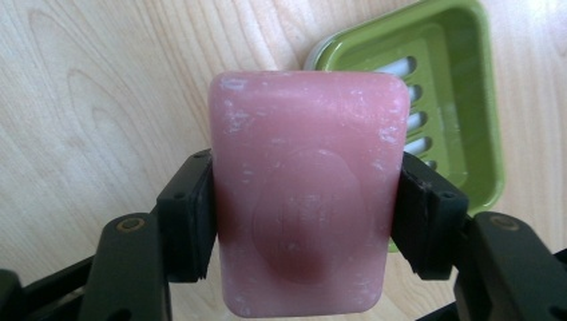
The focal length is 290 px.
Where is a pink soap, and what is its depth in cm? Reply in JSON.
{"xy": [308, 166], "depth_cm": 7.5}
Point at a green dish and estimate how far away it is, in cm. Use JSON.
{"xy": [462, 94], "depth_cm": 16.6}
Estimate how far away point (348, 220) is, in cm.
8.1
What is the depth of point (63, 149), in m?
0.16
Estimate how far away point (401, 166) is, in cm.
8.6
